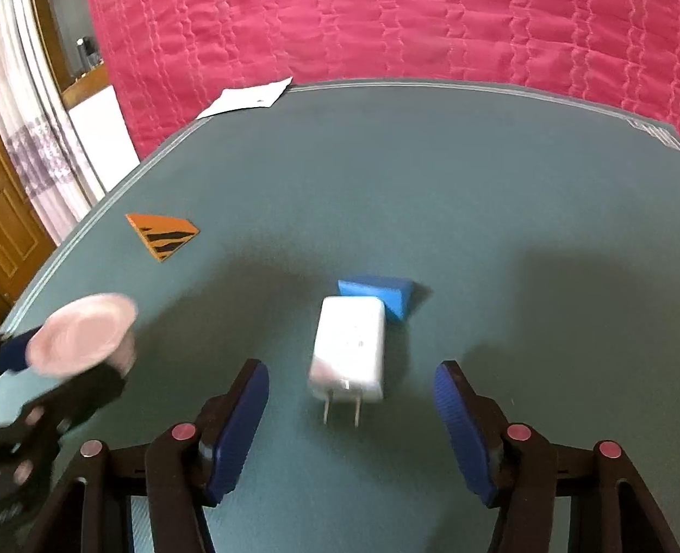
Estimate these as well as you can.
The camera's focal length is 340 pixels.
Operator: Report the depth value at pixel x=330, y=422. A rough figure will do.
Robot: 0.14 metres
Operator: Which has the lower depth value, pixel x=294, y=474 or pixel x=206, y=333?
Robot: Pixel x=294, y=474
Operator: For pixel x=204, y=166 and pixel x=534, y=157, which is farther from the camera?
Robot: Pixel x=204, y=166
